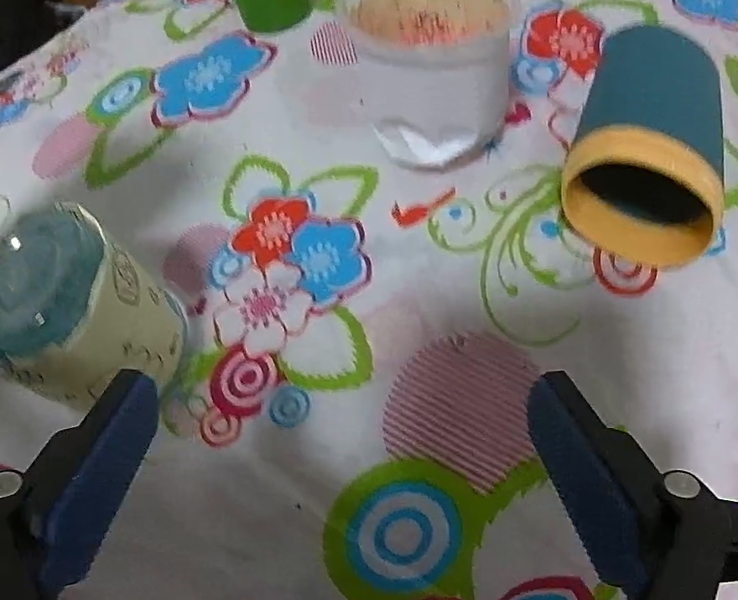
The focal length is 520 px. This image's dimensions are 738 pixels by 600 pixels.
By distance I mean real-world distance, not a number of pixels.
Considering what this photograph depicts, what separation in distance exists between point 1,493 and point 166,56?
1.096ft

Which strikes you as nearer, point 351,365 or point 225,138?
point 351,365

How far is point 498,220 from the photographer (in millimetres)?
215

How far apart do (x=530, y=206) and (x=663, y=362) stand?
3.48 inches

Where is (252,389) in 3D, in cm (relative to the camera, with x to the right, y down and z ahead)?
(-4.5, 3.5, 19.4)

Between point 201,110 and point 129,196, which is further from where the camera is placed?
point 201,110

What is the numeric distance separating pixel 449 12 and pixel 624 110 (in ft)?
0.332

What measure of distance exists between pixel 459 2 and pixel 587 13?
0.132 meters

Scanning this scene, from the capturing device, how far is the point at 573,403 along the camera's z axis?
0.097 metres

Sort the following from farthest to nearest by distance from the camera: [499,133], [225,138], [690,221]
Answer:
[225,138] > [499,133] > [690,221]

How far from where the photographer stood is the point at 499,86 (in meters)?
0.195

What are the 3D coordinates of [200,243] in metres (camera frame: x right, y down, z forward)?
(-0.078, -0.025, 0.231)

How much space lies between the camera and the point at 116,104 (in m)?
0.298

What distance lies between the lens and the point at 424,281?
0.675 ft

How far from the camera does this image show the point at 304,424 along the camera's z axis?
0.608 ft

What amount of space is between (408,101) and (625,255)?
0.110 m

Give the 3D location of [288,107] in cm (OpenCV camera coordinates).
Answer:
(-4.4, -10.5, 26.7)

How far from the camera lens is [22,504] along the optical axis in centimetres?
6.4

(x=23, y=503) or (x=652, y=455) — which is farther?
(x=652, y=455)

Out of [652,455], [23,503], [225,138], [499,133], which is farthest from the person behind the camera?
[225,138]

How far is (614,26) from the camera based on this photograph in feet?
0.880

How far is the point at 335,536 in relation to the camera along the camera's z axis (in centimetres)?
16.4

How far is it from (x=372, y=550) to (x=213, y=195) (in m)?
0.178
